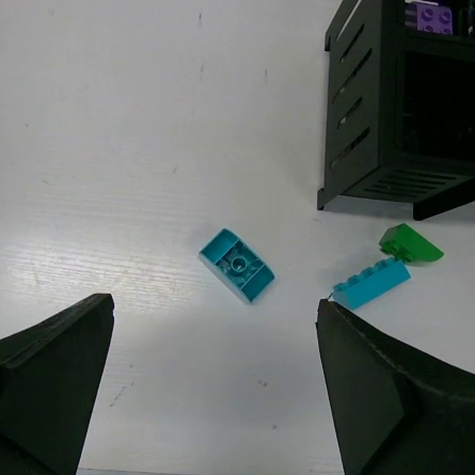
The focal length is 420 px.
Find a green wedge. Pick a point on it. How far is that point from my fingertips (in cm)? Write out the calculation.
Where the fingertips would meet: pixel (212, 307), depth ≈ 14.9 cm
Green wedge: pixel (411, 243), depth ≈ 37.9 cm
Ahead = object depth − fingertip depth = 37.9 − 14.9 = 23.0 cm
Right of the fingertips ≈ 17.1 cm
Down from the fingertips ≈ -3.1 cm
Distance = √(ahead² + right² + down²) = √(23.0² + 17.1² + (-3.1)²) = 28.8 cm
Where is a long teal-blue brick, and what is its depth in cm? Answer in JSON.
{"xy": [371, 283], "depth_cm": 37.1}
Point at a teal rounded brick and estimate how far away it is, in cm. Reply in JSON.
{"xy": [237, 265], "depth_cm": 36.2}
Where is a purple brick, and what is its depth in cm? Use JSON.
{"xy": [430, 15], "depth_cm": 34.5}
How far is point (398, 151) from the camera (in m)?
0.28
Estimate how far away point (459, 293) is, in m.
0.41
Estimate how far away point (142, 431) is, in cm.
36.4
